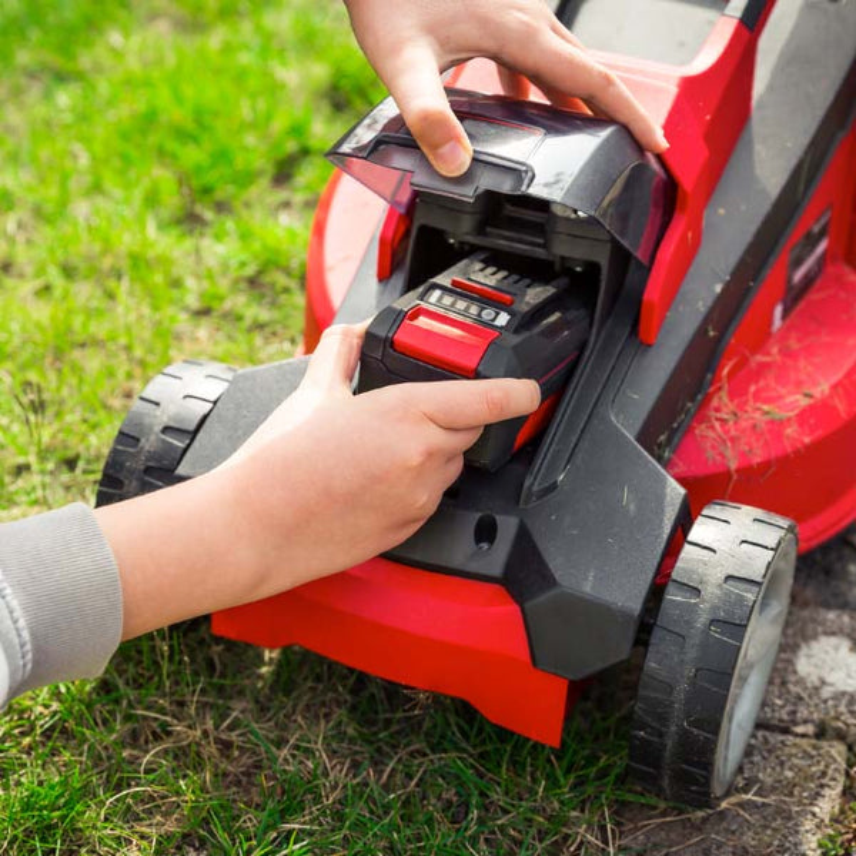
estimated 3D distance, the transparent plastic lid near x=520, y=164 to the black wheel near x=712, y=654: 23.9 cm
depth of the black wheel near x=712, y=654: 88.4 cm
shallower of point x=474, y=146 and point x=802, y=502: point x=474, y=146
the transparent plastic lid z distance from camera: 88.5 cm
